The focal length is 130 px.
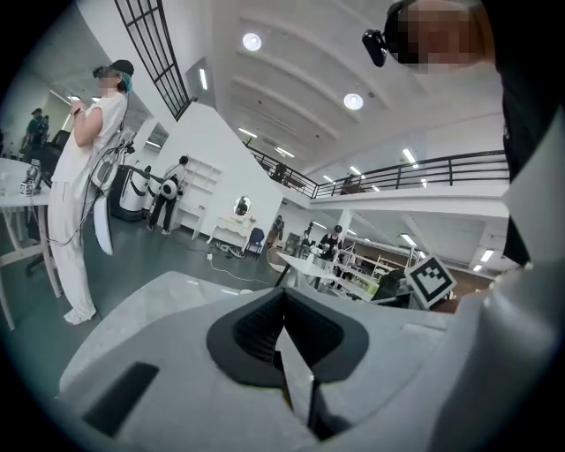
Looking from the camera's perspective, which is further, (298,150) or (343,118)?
(298,150)

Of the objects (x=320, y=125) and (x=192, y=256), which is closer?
(x=192, y=256)

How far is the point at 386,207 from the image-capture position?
2.706m

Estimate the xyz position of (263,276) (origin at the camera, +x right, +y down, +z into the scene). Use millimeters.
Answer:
(-411, 1157, 2716)

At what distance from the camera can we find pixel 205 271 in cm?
193.9

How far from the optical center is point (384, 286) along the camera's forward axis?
1.407m

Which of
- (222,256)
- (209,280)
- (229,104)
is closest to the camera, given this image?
(209,280)

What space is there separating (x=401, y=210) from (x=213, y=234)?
4601 mm

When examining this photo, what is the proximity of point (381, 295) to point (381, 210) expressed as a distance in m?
2.236

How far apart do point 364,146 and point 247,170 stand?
4488 mm

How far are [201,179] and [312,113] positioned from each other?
542.4 centimetres

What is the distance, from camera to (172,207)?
2.425m

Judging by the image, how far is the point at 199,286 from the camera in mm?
517

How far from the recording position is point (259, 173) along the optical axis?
3867 millimetres

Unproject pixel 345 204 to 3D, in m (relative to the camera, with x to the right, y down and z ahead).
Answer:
(2.025, -0.597, 4.037)

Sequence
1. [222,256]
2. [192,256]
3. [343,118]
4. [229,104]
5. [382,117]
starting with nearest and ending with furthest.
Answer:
[192,256], [222,256], [382,117], [343,118], [229,104]

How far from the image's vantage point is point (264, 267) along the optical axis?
10.679ft

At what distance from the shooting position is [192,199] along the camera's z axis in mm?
3231

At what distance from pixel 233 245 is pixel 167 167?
2.986 m

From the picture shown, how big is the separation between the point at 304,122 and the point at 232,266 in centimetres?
681.6

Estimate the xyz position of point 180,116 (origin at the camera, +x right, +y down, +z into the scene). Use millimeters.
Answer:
(-3140, -3290, 2811)

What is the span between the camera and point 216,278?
75.46 inches

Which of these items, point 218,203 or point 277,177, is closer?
point 218,203
